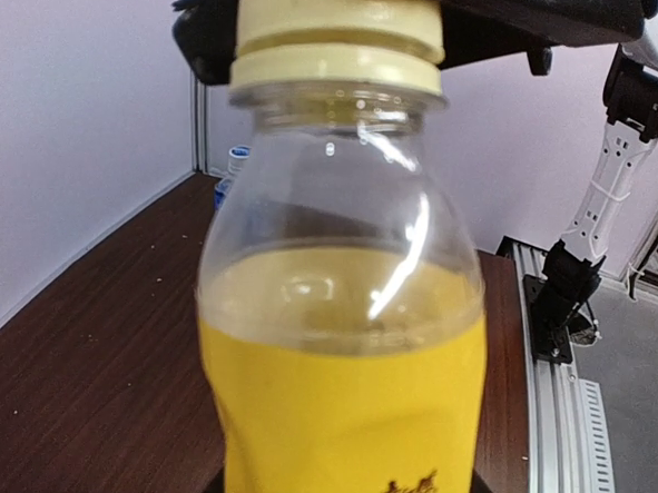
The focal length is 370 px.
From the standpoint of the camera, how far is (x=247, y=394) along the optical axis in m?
0.055

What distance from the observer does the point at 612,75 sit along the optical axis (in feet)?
1.027

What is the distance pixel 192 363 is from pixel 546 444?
438 millimetres

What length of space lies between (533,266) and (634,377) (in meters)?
0.295

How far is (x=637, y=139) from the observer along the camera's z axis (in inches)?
12.27

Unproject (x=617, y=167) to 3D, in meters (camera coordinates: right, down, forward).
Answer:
(0.342, -0.096, 0.348)

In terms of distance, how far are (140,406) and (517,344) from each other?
50.3cm

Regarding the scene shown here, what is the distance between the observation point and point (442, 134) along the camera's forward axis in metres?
0.645

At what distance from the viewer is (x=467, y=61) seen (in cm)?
10.3

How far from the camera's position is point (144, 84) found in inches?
23.30

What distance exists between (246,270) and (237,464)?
0.037 meters

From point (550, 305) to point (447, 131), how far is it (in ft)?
1.162

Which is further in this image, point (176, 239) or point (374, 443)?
point (176, 239)

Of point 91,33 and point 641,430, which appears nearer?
point 641,430

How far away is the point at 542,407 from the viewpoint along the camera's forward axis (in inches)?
15.63

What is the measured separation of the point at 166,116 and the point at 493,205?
2.241 ft

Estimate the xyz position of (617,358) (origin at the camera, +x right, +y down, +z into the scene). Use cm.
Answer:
(47.1, 18.3, 46.8)

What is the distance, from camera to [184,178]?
77.8cm

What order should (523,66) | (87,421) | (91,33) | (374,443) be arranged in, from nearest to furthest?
(374,443) → (87,421) → (91,33) → (523,66)

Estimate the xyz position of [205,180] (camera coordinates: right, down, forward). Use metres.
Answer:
(-0.268, -0.142, 0.774)

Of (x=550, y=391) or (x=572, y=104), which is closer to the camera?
(x=550, y=391)

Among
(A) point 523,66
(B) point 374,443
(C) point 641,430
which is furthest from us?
(A) point 523,66

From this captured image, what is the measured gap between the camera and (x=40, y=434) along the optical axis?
11.41 inches
